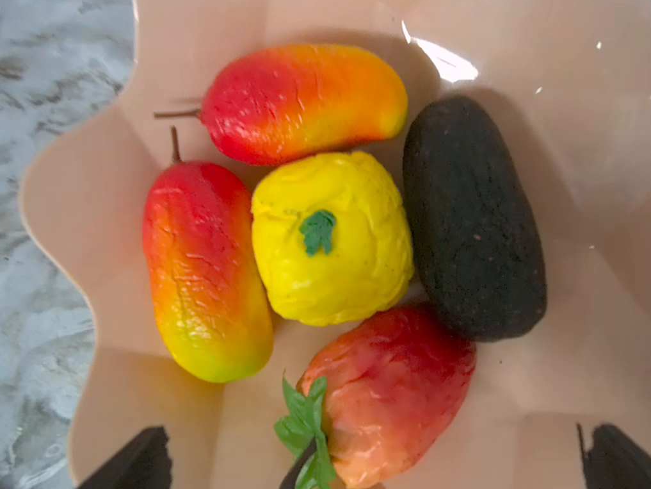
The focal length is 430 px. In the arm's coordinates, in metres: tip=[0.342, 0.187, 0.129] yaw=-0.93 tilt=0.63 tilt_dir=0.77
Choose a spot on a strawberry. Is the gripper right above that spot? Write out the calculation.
Strawberry: at (389, 394)
Spot straight below the gripper: (397, 392)
Gap right in the picture ≈ -0.003 m
Gap up in the picture ≈ 0.000 m
Picture right, in the arm's axes = (cos(yaw), sin(yaw)) = (cos(-0.93), sin(-0.93)) = (0.598, -0.802)
Picture up, in the arm's axes = (-sin(yaw), cos(yaw)) = (0.802, 0.598)
Move = gap right × picture right + gap up × picture up = -0.003 × (0.598, -0.802) + 0.000 × (0.802, 0.598) = (-0.002, 0.002) m
New position = tip + move = (0.342, 0.187) + (-0.002, 0.002) = (0.340, 0.189) m
Length of the move = √((-0.002)² + 0.002²) = 0.003 m
Lined up (within 0.02 m)? 0.003 < 0.02, so yes
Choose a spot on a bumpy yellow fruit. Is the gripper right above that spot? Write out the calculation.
Bumpy yellow fruit: at (329, 239)
Spot straight below the gripper: (397, 392)
Gap right in the picture ≈ -0.023 m
Gap up in the picture ≈ 0.047 m
Picture right, in the arm's axes = (cos(yaw), sin(yaw)) = (cos(-0.93), sin(-0.93)) = (0.598, -0.802)
Picture up, in the arm's axes = (-sin(yaw), cos(yaw)) = (0.802, 0.598)
Move = gap right × picture right + gap up × picture up = -0.023 × (0.598, -0.802) + 0.047 × (0.802, 0.598) = (0.024, 0.047) m
New position = tip + move = (0.342, 0.187) + (0.024, 0.047) = (0.366, 0.234) m
Length of the move = √(0.024² + 0.047²) = 0.053 m
Lined up (within 0.02 m)? 0.053 ≥ 0.02, so no
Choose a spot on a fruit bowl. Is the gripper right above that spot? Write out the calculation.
Fruit bowl: at (639, 289)
Spot straight below the gripper: (397, 392)
Gap right in the picture ≈ 0.089 m
Gap up in the picture ≈ 0.032 m
Picture right, in the arm's axes = (cos(yaw), sin(yaw)) = (cos(-0.93), sin(-0.93)) = (0.598, -0.802)
Picture up, in the arm's axes = (-sin(yaw), cos(yaw)) = (0.802, 0.598)
Move = gap right × picture right + gap up × picture up = 0.089 × (0.598, -0.802) + 0.032 × (0.802, 0.598) = (0.079, -0.052) m
New position = tip + move = (0.342, 0.187) + (0.079, -0.052) = (0.421, 0.135) m
Length of the move = √(0.079² + (-0.052)²) = 0.095 m
Lined up (within 0.02 m)? 0.095 ≥ 0.02, so no
